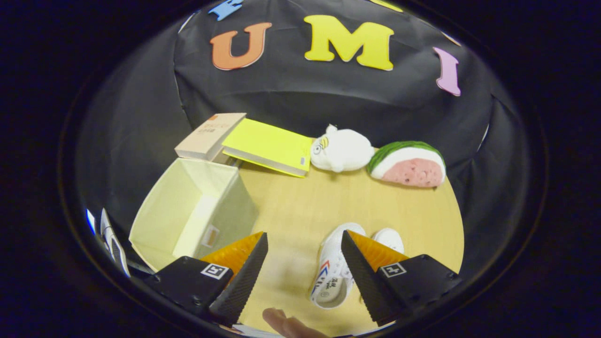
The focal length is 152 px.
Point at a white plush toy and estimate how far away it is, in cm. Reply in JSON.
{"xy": [340, 150], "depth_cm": 40.4}
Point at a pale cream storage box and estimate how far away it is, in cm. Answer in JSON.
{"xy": [188, 214], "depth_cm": 30.6}
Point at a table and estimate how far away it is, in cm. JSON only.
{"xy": [301, 206], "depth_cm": 37.1}
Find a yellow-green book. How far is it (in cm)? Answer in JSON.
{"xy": [270, 146], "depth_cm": 44.4}
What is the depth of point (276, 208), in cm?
36.5
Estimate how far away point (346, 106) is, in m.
0.555
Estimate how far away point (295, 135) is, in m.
0.517
